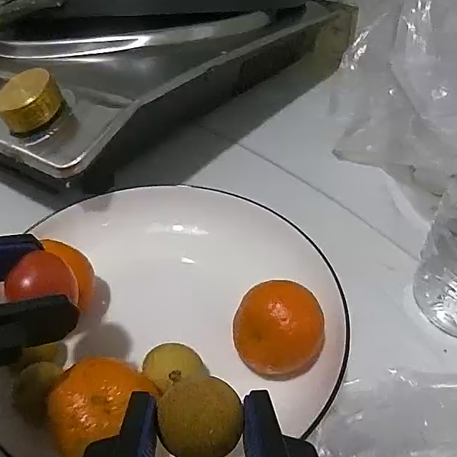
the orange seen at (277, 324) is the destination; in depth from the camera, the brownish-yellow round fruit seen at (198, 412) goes farther
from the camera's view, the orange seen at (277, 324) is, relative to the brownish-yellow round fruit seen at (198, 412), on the right.
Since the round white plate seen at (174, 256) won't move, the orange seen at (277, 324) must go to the left in the image to meet it.
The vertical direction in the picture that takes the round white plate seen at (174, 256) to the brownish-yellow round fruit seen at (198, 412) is down.
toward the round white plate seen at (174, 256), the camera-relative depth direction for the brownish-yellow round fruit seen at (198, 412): farther
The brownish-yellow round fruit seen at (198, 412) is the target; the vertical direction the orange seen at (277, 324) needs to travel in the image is down.
